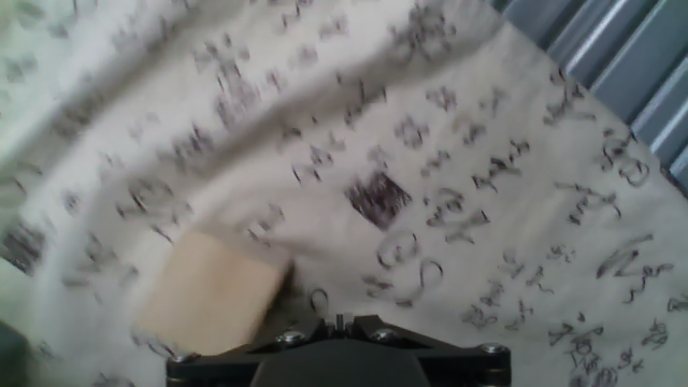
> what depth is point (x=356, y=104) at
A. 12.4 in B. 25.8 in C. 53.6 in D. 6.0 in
A
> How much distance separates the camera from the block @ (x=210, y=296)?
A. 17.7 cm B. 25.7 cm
B
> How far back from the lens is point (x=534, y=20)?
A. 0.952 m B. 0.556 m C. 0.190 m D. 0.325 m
D
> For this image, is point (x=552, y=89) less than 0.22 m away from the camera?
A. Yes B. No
B
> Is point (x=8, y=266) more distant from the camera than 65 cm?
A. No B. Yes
A
